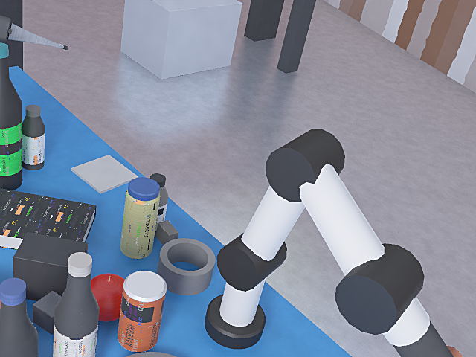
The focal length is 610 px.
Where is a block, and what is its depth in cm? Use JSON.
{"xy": [166, 232], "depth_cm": 117.0}
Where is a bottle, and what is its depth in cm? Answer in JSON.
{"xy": [33, 139], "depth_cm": 126.9}
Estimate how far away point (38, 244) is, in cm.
99.8
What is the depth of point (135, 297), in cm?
90.2
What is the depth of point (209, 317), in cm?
101.5
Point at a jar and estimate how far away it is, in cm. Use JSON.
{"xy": [140, 217], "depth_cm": 108.3}
